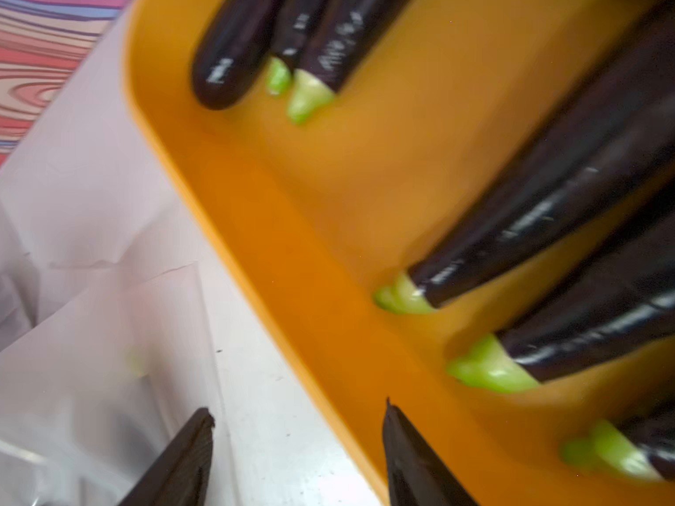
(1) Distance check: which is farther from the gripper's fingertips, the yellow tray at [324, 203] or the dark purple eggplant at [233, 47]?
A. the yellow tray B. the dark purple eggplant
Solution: B
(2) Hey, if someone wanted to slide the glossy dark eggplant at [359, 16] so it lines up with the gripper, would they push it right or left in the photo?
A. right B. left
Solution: B
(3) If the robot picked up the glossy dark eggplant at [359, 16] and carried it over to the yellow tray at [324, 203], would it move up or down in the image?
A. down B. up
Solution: A
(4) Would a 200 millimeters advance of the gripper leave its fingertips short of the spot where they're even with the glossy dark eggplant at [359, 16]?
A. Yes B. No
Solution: B
